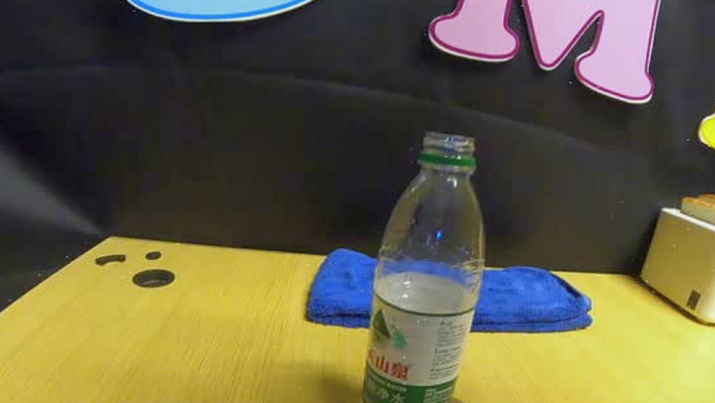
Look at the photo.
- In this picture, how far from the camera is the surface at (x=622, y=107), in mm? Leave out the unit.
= 488
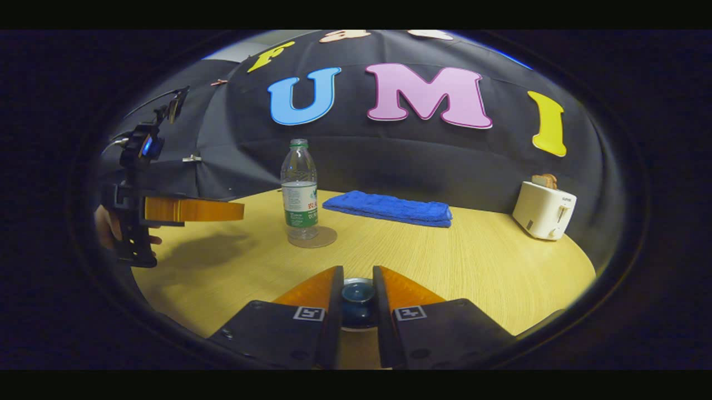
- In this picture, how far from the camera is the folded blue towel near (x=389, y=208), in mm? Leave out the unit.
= 487
